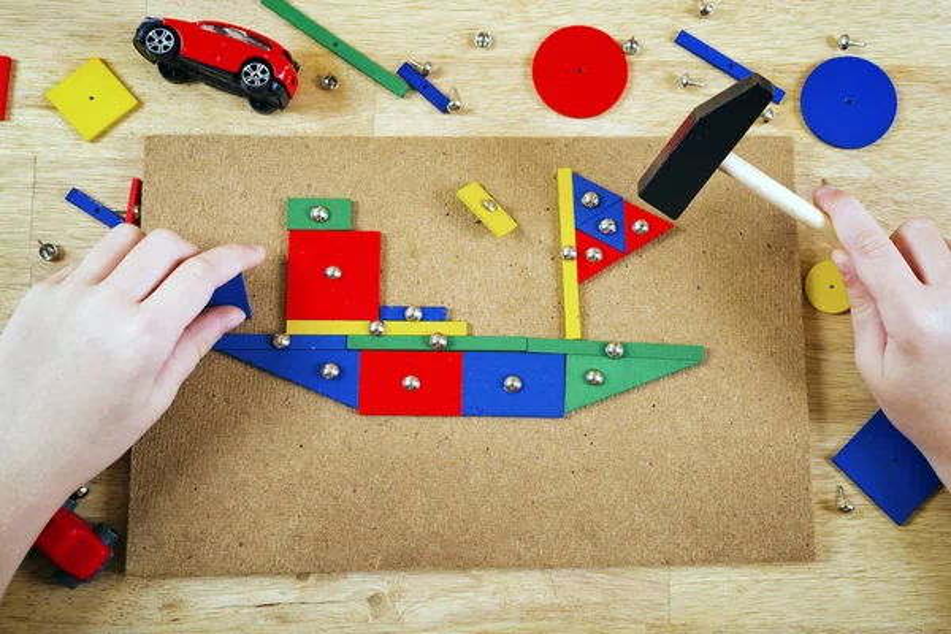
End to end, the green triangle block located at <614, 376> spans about 5.8 cm.
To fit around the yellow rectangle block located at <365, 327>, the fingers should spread 0.5 cm.
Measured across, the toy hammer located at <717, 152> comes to 5.4 cm.
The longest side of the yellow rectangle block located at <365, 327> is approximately 7.5 cm.
